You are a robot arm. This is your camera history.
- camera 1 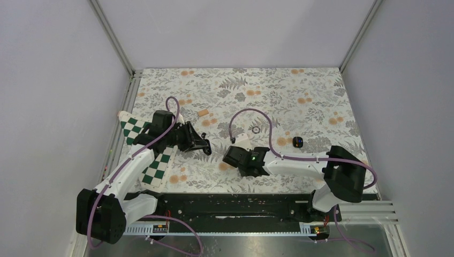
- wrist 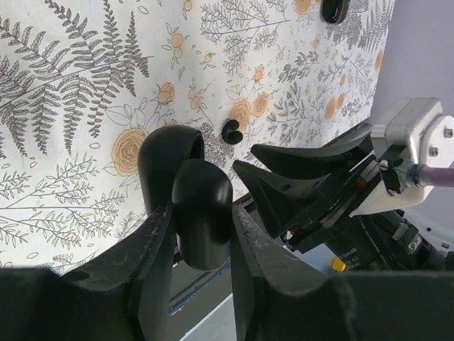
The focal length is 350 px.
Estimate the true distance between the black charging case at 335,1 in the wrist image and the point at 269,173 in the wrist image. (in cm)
29.1 cm

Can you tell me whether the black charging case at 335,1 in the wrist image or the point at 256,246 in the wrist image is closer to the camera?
the point at 256,246 in the wrist image

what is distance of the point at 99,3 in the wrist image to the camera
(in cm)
22.1 cm

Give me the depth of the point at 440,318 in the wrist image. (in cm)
3.2 cm

